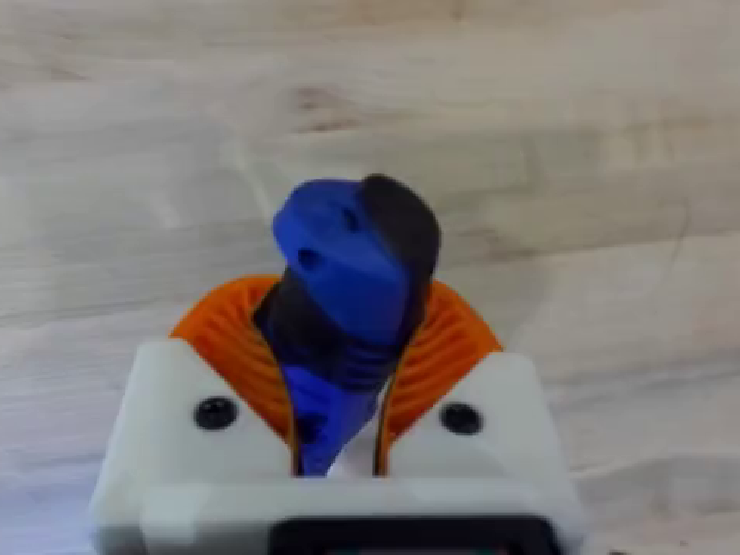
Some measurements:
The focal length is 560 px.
Estimate the distance from the camera to pixel (551, 321). Reply in plain English.
Answer: Somewhere near 0.373 m.
Say how far pixel (583, 47) is from pixel (592, 153). Reply in plain English.
Answer: ~0.068 m
What is the distance between the camera and pixel (651, 393)? Reply in plain English.
Answer: Somewhere near 0.384 m.
